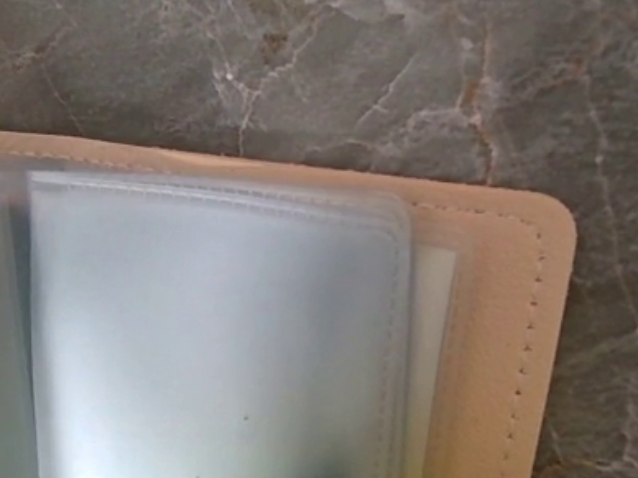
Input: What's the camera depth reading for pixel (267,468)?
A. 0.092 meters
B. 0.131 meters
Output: A
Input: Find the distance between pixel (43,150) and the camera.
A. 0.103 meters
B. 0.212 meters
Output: A
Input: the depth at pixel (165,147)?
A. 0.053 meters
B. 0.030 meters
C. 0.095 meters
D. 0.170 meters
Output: C
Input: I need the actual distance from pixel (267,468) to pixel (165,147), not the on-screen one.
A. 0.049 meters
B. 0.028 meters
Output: A
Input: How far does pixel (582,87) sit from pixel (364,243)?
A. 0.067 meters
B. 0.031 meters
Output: B
